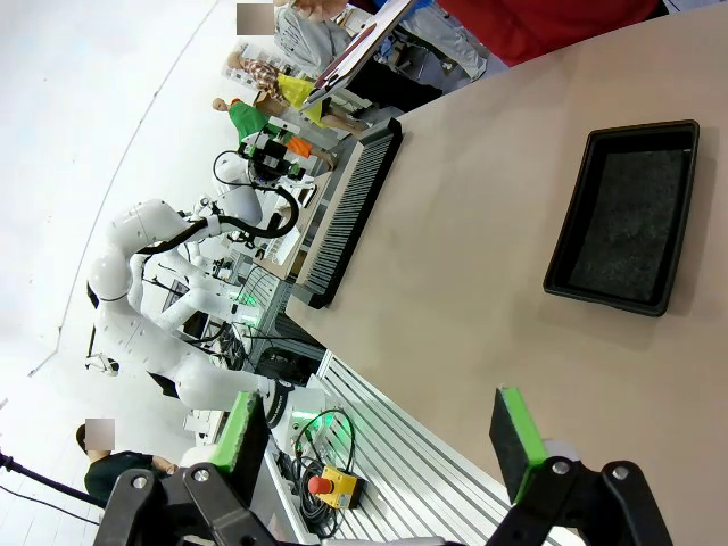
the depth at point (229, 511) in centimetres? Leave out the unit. 8.3
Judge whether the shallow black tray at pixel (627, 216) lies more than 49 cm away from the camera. No.
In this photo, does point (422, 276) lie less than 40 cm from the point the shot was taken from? No.
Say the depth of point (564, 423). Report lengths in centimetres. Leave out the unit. 32.6
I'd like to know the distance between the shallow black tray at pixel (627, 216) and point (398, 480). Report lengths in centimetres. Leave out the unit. 60.9
